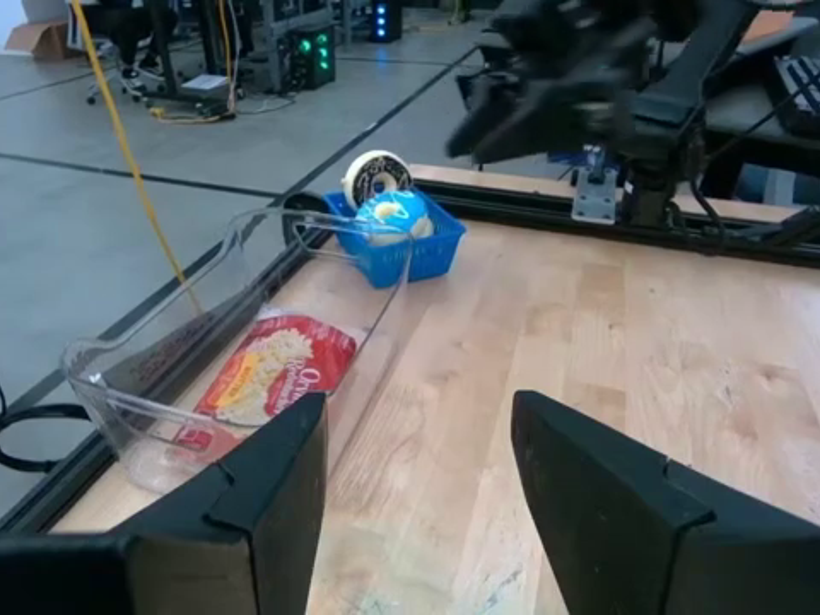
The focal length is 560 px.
I need to line up with the container at (140, 376). How far sideways? -> 0.191m to the left.
How deep is the container at (140, 376) relative to the fingertips, in the gripper's pointing direction? -> Around 0.298m.
